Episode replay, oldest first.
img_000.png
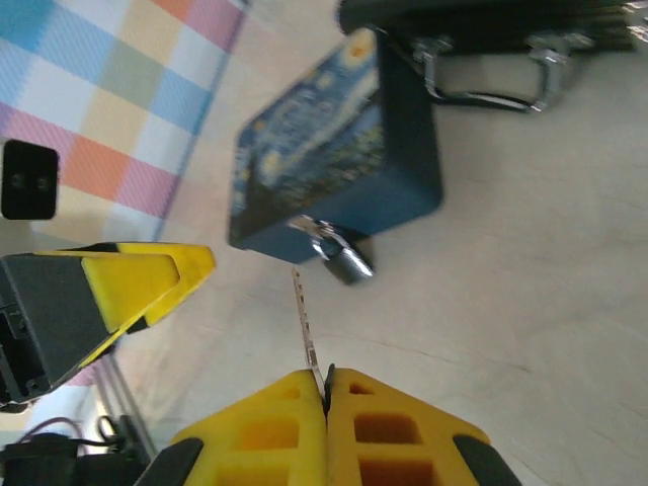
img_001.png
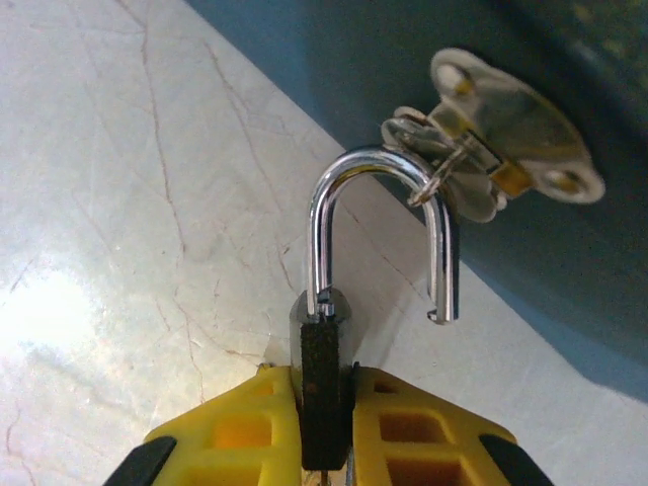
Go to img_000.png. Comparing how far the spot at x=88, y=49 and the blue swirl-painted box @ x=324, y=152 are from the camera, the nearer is the blue swirl-painted box @ x=324, y=152.
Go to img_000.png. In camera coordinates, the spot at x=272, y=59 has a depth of 573 millimeters.
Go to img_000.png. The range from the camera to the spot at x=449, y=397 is 241 millimeters.
